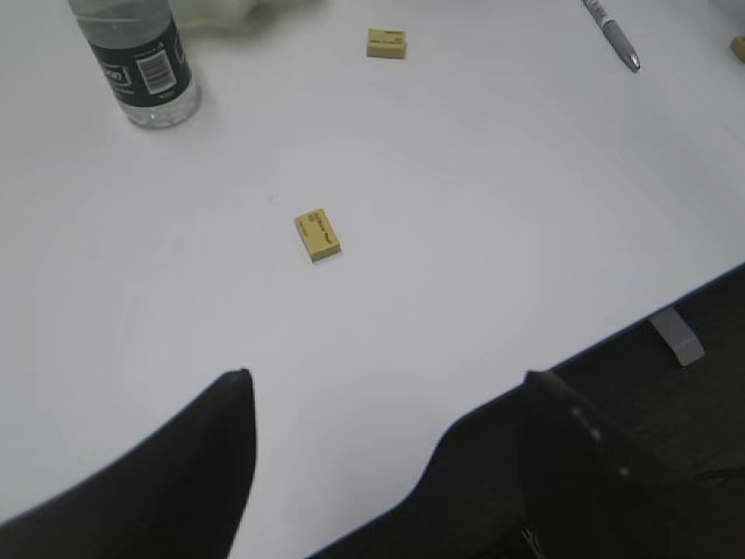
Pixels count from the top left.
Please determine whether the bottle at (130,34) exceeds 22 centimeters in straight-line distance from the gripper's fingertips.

Yes.

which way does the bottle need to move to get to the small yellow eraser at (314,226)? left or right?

Right.

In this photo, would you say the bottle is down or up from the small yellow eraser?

Up.

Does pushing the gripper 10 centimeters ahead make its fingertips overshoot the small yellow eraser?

No.

